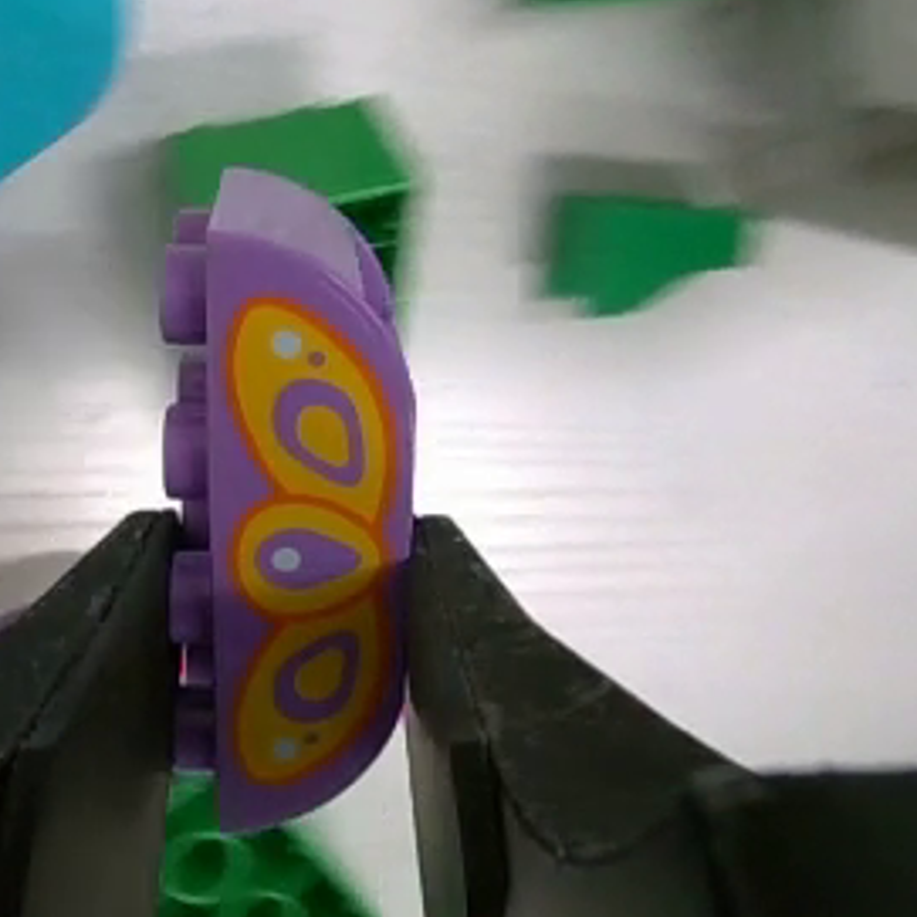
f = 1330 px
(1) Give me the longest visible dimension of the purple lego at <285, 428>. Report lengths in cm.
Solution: My estimate is 6.5 centimetres.
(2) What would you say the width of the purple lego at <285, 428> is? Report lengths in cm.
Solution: Approximately 2.3 centimetres.
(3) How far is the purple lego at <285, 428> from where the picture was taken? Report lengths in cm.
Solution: It's 12.8 centimetres away.
